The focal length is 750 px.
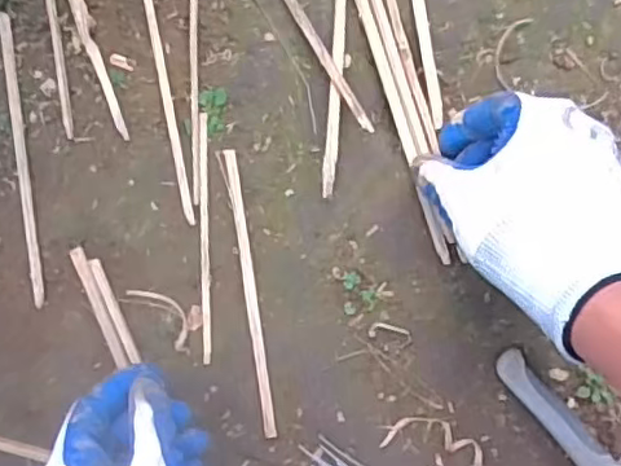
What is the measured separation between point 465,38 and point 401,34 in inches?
1.60

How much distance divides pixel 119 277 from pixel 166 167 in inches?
3.19

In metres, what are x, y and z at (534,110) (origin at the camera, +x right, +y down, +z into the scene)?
(0.112, -0.062, 0.386)

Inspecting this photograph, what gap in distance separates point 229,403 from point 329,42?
23.8 cm

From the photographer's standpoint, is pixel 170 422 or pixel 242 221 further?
pixel 242 221

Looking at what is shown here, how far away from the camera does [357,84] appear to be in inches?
18.43

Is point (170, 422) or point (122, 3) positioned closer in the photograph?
point (170, 422)

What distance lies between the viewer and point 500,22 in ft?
1.537

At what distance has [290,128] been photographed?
48.2cm

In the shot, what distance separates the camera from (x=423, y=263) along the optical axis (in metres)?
0.468

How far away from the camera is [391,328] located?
0.472 m

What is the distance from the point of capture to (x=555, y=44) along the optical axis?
1.530 feet

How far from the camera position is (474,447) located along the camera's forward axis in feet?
1.551

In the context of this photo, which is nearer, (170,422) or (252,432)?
(170,422)

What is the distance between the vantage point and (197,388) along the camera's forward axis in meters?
0.485

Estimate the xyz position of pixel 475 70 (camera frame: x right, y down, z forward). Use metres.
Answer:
(0.101, -0.101, 0.472)

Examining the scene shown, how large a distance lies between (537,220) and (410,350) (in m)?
0.144

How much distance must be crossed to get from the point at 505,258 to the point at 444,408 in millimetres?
150

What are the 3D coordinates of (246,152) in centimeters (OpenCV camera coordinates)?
(-4.3, -5.3, 49.1)

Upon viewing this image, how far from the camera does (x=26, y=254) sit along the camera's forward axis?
0.499 metres
